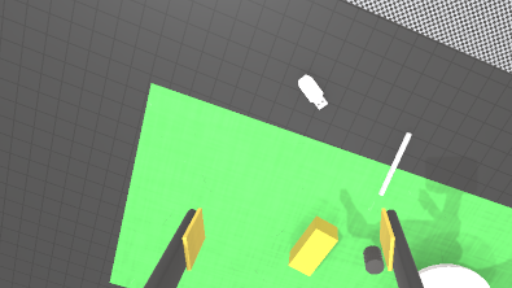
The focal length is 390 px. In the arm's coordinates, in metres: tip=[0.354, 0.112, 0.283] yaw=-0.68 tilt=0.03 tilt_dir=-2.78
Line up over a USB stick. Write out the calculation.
USB stick: at (313, 91)
Spot straight below the gripper: (308, 81)
Gap right in the picture ≈ 0.004 m
Gap up in the picture ≈ -0.012 m
Picture right, in the arm's axes = (cos(yaw), sin(yaw)) = (cos(-0.68), sin(-0.68)) = (0.778, -0.629)
Picture up, in the arm's axes = (-sin(yaw), cos(yaw)) = (0.629, 0.778)
Move = gap right × picture right + gap up × picture up = 0.004 × (0.778, -0.629) + (-0.012) × (0.629, 0.778) = (-0.004, -0.012) m
New position = tip + move = (0.354, 0.112) + (-0.004, -0.012) = (0.350, 0.100) m
Length of the move = √((-0.004)² + (-0.012)²) = 0.013 m
Lined up before the move (within 0.02 m)? 0.013 < 0.02, so yes
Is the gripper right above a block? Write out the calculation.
Block: at (313, 245)
Spot straight below the gripper: (308, 81)
Gap right in the picture ≈ 0.005 m
Gap up in the picture ≈ -0.199 m
Picture right, in the arm's axes = (cos(yaw), sin(yaw)) = (cos(-0.68), sin(-0.68)) = (0.778, -0.629)
Picture up, in the arm's axes = (-sin(yaw), cos(yaw)) = (0.629, 0.778)
Move = gap right × picture right + gap up × picture up = 0.005 × (0.778, -0.629) + (-0.199) × (0.629, 0.778) = (-0.121, -0.158) m
New position = tip + move = (0.354, 0.112) + (-0.121, -0.158) = (0.233, -0.046) m
Length of the move = √((-0.121)² + (-0.158)²) = 0.199 m
Lined up (within 0.02 m)? 0.199 ≥ 0.02, so no
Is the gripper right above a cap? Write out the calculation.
Cap: at (373, 260)
Spot straight below the gripper: (308, 81)
Gap right in the picture ≈ 0.080 m
Gap up in the picture ≈ -0.220 m
Picture right, in the arm's axes = (cos(yaw), sin(yaw)) = (cos(-0.68), sin(-0.68)) = (0.778, -0.629)
Picture up, in the arm's axes = (-sin(yaw), cos(yaw)) = (0.629, 0.778)
Move = gap right × picture right + gap up × picture up = 0.080 × (0.778, -0.629) + (-0.220) × (0.629, 0.778) = (-0.076, -0.221) m
New position = tip + move = (0.354, 0.112) + (-0.076, -0.221) = (0.278, -0.109) m
Length of the move = √((-0.076)² + (-0.221)²) = 0.234 m
Lined up (within 0.02 m)? 0.234 ≥ 0.02, so no
